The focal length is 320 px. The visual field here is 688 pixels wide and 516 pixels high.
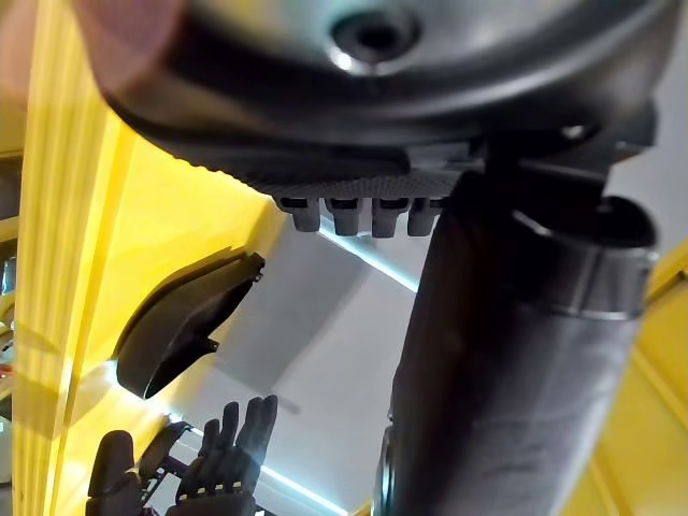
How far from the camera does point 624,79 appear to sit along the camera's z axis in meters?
0.044

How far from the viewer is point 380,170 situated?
6.3 centimetres

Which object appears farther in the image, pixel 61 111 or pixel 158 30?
pixel 61 111

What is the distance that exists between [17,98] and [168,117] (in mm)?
178

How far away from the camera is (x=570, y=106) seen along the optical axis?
0.046 metres

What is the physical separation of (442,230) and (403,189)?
1.8cm

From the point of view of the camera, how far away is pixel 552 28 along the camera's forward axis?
1.54 inches

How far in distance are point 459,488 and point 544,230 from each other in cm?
5.0

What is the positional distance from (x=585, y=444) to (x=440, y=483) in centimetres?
2.7

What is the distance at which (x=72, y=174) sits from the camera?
0.139 meters

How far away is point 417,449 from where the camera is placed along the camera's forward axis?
0.067 m

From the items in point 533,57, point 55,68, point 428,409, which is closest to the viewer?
point 533,57

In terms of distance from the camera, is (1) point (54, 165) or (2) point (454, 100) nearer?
(2) point (454, 100)

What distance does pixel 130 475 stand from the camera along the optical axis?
0.919 ft

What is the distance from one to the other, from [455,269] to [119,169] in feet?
0.544

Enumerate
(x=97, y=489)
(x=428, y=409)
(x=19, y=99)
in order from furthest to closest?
(x=97, y=489) → (x=19, y=99) → (x=428, y=409)

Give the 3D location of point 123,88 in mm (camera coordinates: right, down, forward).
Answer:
(-39, -31, 52)

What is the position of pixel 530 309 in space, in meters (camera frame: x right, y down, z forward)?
(0.025, 0.005, 0.046)

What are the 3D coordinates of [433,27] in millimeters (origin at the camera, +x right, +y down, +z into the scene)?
(10, -32, 42)

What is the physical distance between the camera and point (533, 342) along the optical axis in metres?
0.048

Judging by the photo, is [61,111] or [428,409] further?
[61,111]

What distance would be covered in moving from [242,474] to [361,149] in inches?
15.43

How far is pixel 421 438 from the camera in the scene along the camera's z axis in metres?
0.065
